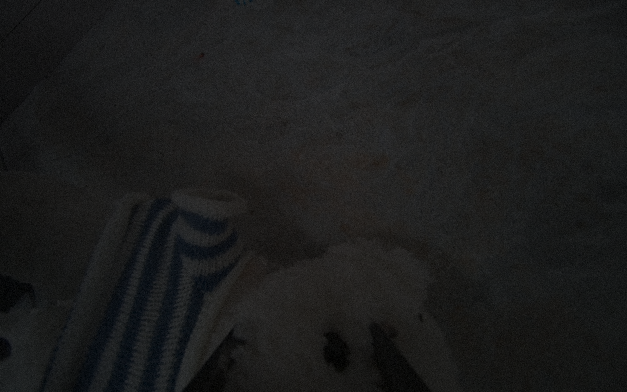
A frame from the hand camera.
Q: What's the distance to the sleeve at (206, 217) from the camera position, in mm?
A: The camera is 115 mm from the sleeve at (206, 217).
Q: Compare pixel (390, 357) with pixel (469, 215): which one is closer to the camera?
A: Pixel (390, 357), by the look of it.
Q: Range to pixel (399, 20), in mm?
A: About 228 mm from the camera.
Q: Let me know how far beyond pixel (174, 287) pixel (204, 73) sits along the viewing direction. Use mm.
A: About 173 mm further away.
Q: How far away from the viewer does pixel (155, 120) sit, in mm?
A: Roughly 284 mm from the viewpoint.
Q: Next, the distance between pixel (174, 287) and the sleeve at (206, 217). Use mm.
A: Just about 36 mm.
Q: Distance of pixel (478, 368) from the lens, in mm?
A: Approximately 138 mm.
